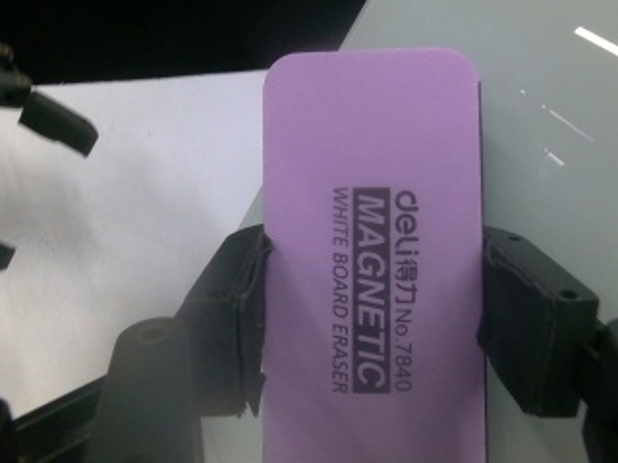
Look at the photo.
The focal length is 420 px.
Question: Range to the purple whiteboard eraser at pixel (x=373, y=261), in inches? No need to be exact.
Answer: 3

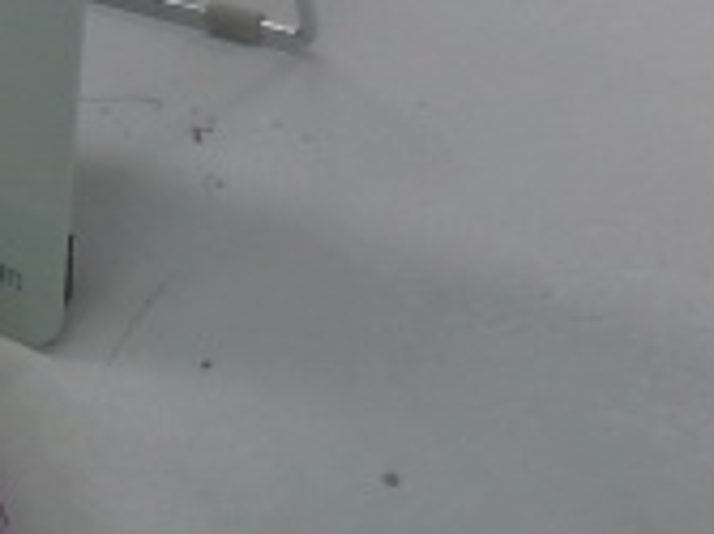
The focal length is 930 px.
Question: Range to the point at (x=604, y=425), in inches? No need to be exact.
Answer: 7

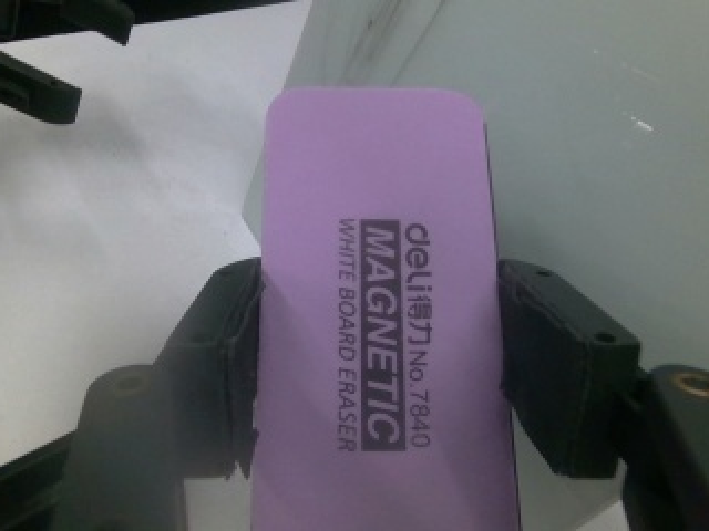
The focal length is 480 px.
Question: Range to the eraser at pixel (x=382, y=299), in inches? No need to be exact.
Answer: 3

